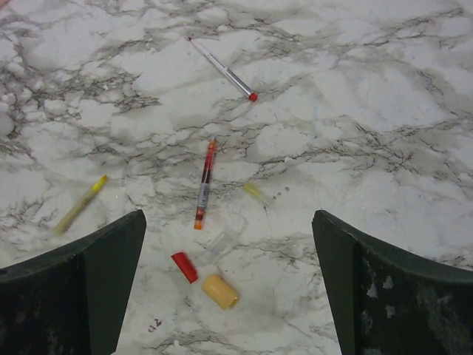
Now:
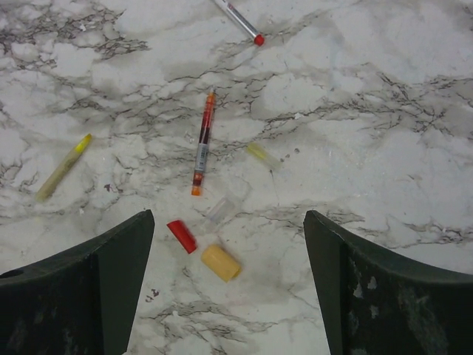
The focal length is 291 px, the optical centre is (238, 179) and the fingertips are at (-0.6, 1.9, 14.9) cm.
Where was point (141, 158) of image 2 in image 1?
[150, 196]
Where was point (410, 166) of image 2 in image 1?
[386, 201]
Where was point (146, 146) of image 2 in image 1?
[155, 185]
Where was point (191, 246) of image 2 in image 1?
[193, 276]
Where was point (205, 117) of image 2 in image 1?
[207, 160]
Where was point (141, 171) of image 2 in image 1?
[149, 208]
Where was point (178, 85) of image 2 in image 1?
[184, 134]
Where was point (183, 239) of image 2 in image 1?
[186, 269]
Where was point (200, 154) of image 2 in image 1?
[202, 192]
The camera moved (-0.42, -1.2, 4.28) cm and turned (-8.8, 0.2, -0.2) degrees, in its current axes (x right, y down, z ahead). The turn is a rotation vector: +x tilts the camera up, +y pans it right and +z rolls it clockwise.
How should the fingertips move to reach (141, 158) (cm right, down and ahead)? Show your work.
Match in image 1: (150, 196)
Lens distortion: small
With the camera's turn undone = (150, 196) rotated by (8.8, -0.2, 0.2) degrees = (149, 151)
Disparity in x = 149 - 141 = 8 px, too small to triangulate
Estimated depth ≈ 33.8 cm
Right of the camera = (x - centre x) · depth / focal length = (141 - 238) · 33.8 / 291 = -11.3 cm
Down from the camera = (y - centre y) · depth / focal length = (158 - 179) · 33.8 / 291 = -2.4 cm
Offset = (right, down, depth) - fingertips = (-11.3, -2.4, 33.8) - (-0.6, 1.9, 14.9) = (-10.7, -4.3, 18.9) cm
Would closing now pinch that exact spot? no
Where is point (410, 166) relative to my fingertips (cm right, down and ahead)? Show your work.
Match in image 1: (386, 201)
Lens distortion: small
With the camera's turn undone = (386, 201) rotated by (8.8, -0.2, 0.2) degrees = (385, 157)
Disparity in x = 385 - 410 = -25 px
Pixels from centre = 385 - 238 = 147 px
Depth = (focal length · move right - pixels from centre · move ahead) / disparity = (291 · (-0.42) - 147 · 4.28) / (-25) = (-122.22 - 629.16) / (-25) = -751.38 / (-25) = 30.1 cm
Right of the camera ≈ 18.0 cm
Down from the camera ≈ -1.4 cm
Offset = (right, down, depth) - fingertips = (18.0, -1.4, 30.1) - (-0.6, 1.9, 14.9) = (18.6, -3.3, 15.2) cm
Would closing now pinch that exact spot? no
